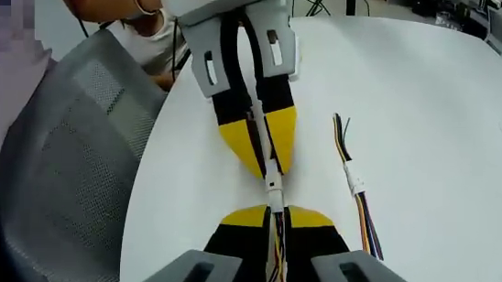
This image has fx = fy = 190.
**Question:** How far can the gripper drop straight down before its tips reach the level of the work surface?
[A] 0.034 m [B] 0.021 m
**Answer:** A

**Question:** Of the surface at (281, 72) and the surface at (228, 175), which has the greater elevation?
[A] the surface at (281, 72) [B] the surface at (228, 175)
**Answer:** A

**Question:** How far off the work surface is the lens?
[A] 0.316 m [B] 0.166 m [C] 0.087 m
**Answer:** B

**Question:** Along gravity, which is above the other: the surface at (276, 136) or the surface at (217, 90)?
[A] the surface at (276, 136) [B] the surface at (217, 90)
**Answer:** B

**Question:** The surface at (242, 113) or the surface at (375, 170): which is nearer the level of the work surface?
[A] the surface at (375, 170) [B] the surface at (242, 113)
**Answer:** A

